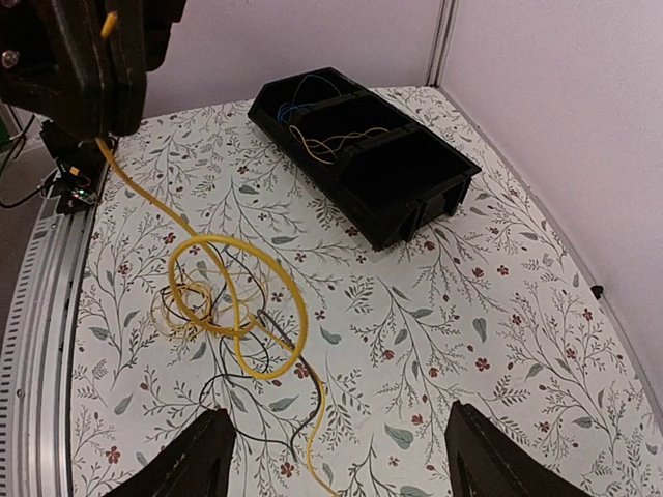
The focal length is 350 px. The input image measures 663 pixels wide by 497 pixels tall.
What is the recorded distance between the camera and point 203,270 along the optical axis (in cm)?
41.9

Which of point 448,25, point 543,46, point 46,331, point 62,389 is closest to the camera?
point 62,389

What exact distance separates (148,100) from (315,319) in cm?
62.7

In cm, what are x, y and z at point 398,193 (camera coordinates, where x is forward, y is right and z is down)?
(51.1, 9.6, -7.8)

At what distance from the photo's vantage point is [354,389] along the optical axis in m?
0.340

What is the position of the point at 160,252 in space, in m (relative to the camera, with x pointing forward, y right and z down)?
(0.434, -0.231, 0.008)

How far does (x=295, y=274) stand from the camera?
0.423m

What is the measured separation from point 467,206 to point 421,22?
0.481 meters

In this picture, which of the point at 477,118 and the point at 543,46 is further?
the point at 477,118

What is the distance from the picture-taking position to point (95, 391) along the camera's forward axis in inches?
12.26

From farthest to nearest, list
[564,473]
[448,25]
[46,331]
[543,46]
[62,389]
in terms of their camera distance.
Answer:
[448,25] > [543,46] > [46,331] > [62,389] > [564,473]

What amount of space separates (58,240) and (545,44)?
2.754ft

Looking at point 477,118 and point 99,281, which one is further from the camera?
point 477,118

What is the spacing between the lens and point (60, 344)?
0.338 metres

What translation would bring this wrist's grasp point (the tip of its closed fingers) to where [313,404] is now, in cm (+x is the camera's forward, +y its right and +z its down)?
(23.6, -2.1, 10.6)

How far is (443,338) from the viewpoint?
0.379 meters

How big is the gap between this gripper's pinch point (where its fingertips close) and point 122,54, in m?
0.108

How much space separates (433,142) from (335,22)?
0.386m

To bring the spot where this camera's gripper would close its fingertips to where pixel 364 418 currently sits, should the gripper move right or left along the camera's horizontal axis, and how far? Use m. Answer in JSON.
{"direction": "right", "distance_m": 0.029}

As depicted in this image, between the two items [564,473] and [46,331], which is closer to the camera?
[564,473]

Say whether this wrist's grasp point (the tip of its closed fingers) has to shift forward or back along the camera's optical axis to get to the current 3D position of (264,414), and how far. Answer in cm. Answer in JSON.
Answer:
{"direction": "forward", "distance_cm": 22.6}

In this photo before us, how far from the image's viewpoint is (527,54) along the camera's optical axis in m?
0.488

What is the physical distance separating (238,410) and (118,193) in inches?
15.80

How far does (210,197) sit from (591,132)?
580 mm

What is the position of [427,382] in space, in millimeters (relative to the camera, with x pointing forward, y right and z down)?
(347, 100, 145)

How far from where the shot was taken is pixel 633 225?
36.5 cm

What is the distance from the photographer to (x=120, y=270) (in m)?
0.412
